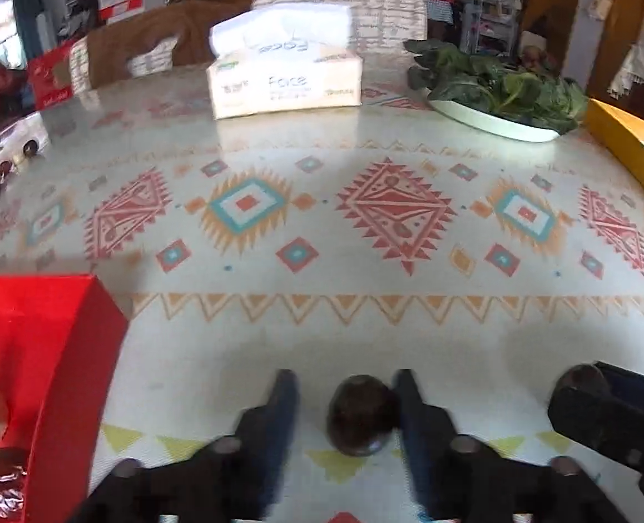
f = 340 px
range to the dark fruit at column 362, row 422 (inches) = 3.9
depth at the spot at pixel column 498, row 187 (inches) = 8.8
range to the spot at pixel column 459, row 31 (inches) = 120.9
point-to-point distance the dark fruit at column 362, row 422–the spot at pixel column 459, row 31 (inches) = 170.3
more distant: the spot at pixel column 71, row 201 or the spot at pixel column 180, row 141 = spot at pixel column 180, row 141
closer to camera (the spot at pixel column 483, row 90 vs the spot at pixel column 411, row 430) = spot at pixel column 411, row 430
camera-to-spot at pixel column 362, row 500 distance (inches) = 3.9
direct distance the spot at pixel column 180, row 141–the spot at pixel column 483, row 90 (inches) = 11.4
